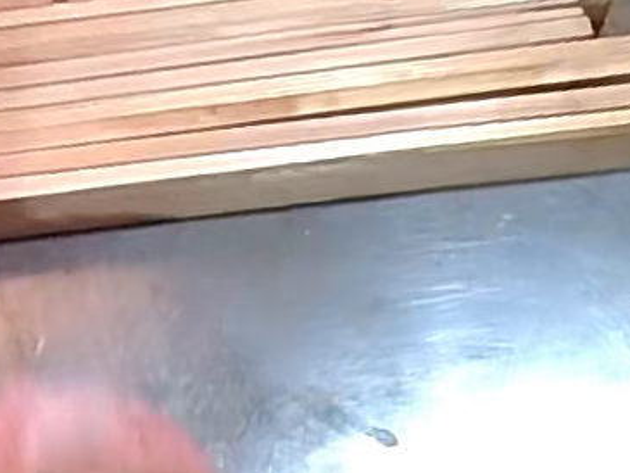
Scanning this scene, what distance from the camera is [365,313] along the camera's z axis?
0.598 meters

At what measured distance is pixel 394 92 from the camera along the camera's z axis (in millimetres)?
588

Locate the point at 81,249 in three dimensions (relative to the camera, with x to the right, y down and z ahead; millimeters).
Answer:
(-152, 8, 640)

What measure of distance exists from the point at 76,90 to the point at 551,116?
29.5 cm

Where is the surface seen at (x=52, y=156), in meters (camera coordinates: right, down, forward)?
(-0.159, -0.049, 0.592)

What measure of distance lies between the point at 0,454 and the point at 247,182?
237 millimetres

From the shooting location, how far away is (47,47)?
0.630m

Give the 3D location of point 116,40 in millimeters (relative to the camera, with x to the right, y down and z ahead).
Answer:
(-128, -127, 623)

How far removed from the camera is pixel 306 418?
57.8 cm

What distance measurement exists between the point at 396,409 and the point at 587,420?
11.2cm

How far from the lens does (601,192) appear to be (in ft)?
2.014

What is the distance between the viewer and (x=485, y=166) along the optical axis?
0.602 meters

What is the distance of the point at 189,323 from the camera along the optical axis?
608 millimetres

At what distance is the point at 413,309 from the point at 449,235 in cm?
5.5

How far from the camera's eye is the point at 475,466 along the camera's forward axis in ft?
1.837

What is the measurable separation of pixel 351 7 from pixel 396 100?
79 mm

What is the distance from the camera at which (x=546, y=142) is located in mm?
581

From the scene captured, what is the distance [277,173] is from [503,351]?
17.4 cm
